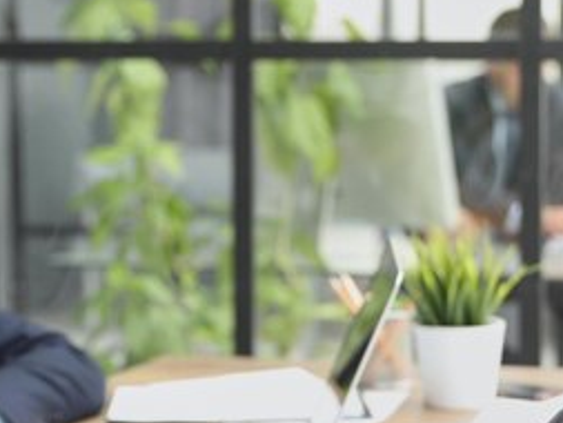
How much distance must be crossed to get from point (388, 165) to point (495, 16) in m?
0.52

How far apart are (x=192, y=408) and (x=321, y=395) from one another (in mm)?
220

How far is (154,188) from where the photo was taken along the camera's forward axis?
4.30 m

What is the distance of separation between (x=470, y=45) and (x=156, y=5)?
88 centimetres

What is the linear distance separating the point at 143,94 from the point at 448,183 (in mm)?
868

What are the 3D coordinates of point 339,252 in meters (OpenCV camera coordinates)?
(0.16, 0.11, 4.21)

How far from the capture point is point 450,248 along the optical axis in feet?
8.41

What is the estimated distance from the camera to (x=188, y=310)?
168 inches

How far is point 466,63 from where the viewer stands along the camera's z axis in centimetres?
394

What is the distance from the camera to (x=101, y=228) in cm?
437

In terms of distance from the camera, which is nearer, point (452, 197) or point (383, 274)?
point (383, 274)

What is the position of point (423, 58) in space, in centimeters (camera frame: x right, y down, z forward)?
(37, -40, 397)

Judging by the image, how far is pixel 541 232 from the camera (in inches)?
155

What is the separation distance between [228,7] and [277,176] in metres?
0.47

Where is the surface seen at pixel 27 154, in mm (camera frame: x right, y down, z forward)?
(-710, -159, 4371)

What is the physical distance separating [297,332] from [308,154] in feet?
1.61

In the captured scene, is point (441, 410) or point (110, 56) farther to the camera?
point (110, 56)

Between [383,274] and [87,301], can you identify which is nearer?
[383,274]

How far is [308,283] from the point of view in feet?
13.8

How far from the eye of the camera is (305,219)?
13.8 ft

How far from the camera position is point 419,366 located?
97.7 inches
